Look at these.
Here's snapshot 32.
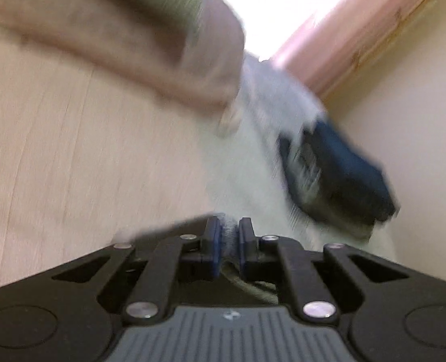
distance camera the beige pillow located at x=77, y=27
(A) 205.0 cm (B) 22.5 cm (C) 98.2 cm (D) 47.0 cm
D
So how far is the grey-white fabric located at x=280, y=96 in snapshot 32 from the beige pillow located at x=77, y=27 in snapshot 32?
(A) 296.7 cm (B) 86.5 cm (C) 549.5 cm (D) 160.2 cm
B
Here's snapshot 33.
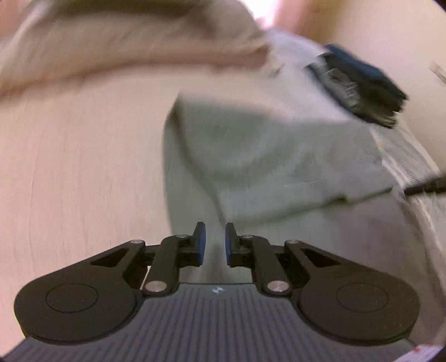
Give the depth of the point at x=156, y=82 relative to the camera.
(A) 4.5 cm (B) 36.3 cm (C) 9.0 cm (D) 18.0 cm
B
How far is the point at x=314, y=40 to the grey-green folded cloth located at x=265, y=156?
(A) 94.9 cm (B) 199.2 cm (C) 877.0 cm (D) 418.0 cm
B
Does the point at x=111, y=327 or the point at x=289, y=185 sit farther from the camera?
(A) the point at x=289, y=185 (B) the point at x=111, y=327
A
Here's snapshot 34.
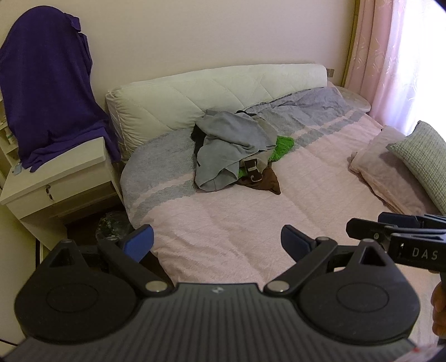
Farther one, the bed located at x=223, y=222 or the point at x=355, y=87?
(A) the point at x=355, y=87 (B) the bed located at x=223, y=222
A
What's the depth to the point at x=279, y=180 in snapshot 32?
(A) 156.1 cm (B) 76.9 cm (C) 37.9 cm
B
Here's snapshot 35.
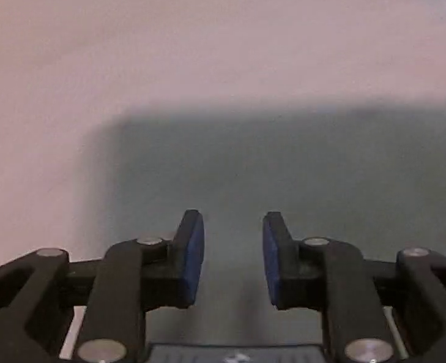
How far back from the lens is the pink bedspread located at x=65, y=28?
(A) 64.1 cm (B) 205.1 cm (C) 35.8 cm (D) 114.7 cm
C
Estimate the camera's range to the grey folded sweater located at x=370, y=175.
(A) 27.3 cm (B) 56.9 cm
A
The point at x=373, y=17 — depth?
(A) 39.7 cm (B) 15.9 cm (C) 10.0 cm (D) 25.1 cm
A
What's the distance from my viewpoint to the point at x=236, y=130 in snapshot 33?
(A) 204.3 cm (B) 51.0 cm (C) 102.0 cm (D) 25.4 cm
D
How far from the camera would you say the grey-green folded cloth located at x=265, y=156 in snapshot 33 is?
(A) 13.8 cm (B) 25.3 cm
B
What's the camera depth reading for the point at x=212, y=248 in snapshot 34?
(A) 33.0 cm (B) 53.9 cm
B
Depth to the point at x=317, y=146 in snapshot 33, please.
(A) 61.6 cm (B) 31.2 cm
B
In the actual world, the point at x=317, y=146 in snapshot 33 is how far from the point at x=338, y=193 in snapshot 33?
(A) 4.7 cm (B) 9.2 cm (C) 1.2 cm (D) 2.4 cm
B
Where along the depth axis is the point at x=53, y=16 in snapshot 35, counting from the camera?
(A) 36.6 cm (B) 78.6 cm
A
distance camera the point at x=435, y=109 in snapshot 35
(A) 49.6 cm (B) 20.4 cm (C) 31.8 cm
C
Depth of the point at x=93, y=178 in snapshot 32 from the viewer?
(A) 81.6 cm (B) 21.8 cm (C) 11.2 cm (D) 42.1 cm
D
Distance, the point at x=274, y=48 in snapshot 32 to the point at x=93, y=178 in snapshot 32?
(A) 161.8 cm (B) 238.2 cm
A
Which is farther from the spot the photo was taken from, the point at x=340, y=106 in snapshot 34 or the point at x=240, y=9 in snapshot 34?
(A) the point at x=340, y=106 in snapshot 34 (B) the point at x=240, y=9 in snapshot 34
A
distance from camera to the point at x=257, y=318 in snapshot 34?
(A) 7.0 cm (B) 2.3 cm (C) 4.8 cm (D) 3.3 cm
C
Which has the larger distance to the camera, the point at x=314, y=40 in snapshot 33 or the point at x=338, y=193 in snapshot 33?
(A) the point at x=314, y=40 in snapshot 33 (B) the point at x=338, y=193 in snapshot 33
A
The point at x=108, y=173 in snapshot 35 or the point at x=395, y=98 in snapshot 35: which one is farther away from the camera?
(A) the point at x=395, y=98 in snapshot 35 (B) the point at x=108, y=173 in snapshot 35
A
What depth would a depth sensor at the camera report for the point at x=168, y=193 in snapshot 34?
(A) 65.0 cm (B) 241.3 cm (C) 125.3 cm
A
